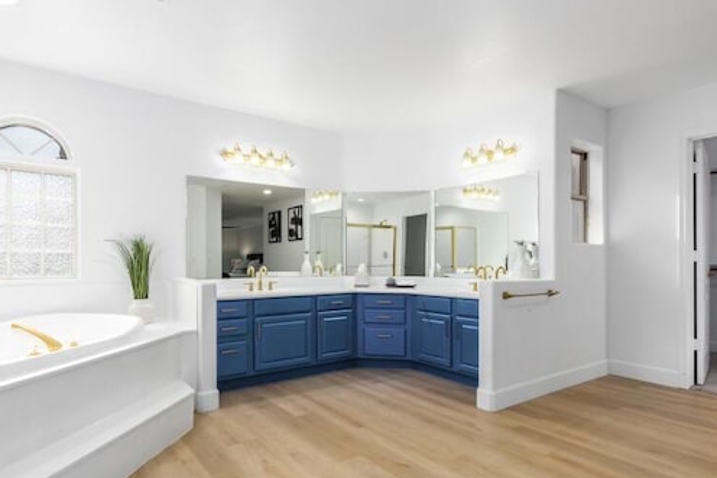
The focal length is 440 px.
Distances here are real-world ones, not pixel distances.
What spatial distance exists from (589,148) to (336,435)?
133 inches

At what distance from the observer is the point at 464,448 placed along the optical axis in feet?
8.10

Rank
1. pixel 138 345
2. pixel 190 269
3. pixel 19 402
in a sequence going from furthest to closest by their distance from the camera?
pixel 190 269
pixel 138 345
pixel 19 402

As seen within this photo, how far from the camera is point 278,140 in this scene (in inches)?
173

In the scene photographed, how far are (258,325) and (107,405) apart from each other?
4.90 feet

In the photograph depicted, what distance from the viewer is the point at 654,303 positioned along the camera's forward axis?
12.8ft

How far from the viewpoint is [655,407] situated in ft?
10.5

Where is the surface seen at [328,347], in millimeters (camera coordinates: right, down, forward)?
(-287, 1029, 4049)

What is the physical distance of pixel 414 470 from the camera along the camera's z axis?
2.19 meters

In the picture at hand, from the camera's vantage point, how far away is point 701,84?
3730 mm

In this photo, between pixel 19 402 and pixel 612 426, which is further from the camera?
pixel 612 426

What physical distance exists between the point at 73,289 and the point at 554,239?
3.81 meters

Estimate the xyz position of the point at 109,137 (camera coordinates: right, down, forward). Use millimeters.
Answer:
(-2005, -807, 3434)

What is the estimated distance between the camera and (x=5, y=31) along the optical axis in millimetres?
2618

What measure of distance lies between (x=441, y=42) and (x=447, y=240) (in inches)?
79.9

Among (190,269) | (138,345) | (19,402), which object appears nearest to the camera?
(19,402)

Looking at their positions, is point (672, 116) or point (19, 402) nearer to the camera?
point (19, 402)

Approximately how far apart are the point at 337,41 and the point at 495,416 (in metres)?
2.72

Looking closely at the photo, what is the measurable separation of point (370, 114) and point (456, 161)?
3.12 feet

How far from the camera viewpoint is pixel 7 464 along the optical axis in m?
1.61

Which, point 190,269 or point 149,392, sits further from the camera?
point 190,269

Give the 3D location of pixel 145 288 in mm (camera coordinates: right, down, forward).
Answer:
(-1696, 393, 3348)

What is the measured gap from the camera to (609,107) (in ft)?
13.9
